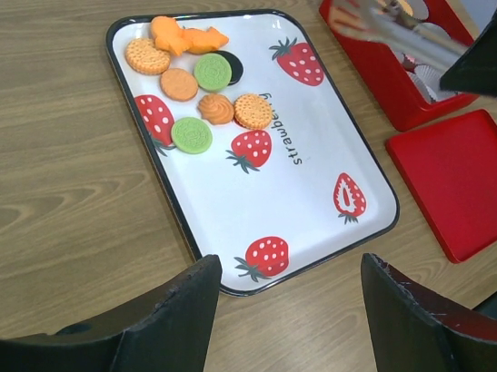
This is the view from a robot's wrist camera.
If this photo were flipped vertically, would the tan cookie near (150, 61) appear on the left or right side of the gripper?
left
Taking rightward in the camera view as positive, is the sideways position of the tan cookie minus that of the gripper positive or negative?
negative
